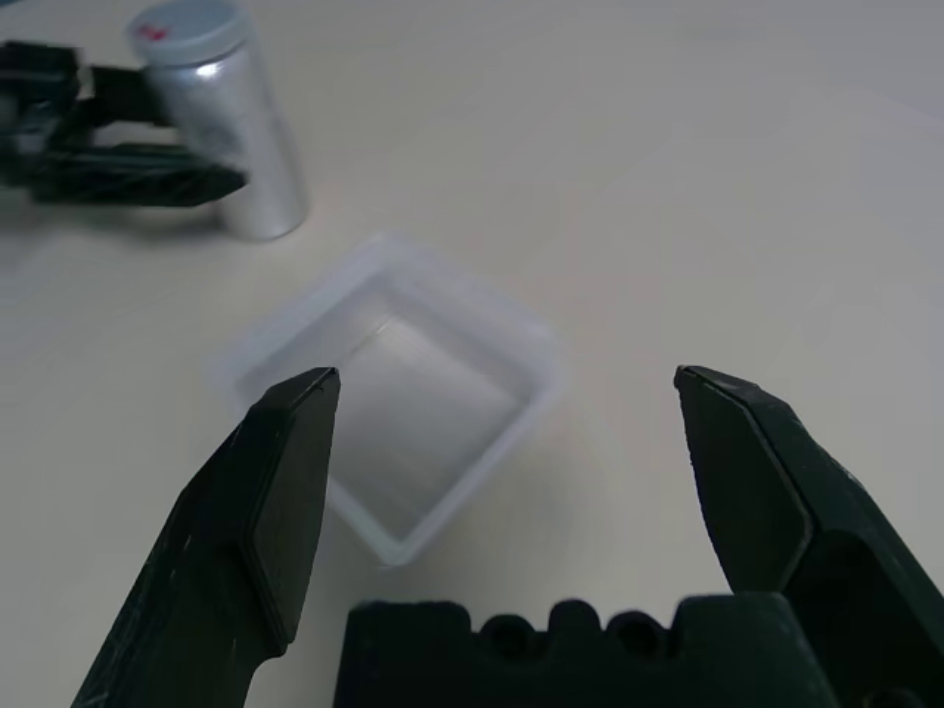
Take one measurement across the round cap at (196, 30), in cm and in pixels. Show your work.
Real span ≈ 5.2 cm
Edges: (131, 38), (246, 25)
Apparent span = √((246 - 131)² + (38 - 25)²) = 116 px
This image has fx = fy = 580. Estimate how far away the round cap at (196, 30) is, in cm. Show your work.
Depth = focal length × real span / apparent span = 580 × 5.2 / 116 = 26.0 cm
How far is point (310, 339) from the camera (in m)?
0.294
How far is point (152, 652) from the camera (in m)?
0.062
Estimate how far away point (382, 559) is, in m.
0.221
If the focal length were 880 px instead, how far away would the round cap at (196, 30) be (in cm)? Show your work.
Depth = focal length × real span / apparent span = 880 × 5.2 / 116 = 39.4 cm
